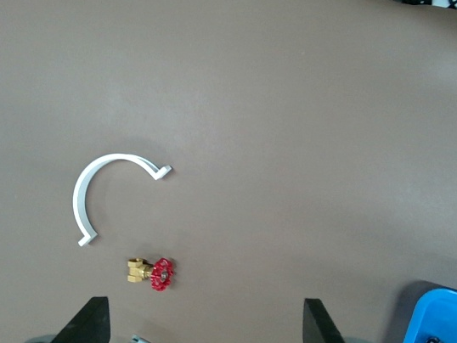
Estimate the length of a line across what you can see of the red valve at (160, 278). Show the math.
True span ~ 4.9 cm
Edges: (157, 289), (167, 259)
Span in pixels = sqrt((167 - 157)**2 + (289 - 259)**2) = 32 px
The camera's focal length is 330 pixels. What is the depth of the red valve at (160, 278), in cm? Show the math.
Depth = focal length * true span / span in pixels = 330 * 4.9 / 32 = 50.5 cm
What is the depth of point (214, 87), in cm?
52.2
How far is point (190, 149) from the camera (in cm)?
53.4
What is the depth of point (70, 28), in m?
0.544
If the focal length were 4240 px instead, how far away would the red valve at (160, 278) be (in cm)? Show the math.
Depth = focal length * true span / span in pixels = 4240 * 4.9 / 32 = 649.2 cm
